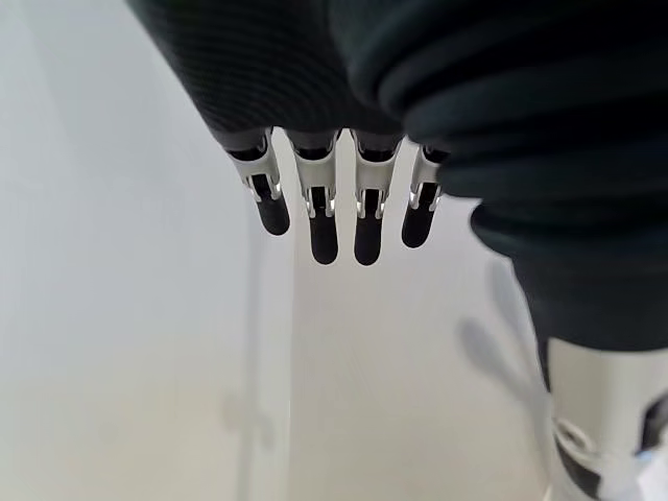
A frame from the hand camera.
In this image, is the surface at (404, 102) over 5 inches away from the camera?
No

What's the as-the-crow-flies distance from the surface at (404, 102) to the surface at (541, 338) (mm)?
75 millimeters

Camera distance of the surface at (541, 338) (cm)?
9 centimeters

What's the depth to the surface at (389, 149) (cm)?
12 centimeters

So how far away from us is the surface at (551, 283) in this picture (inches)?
3 inches

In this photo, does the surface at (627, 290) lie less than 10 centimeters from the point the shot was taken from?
Yes

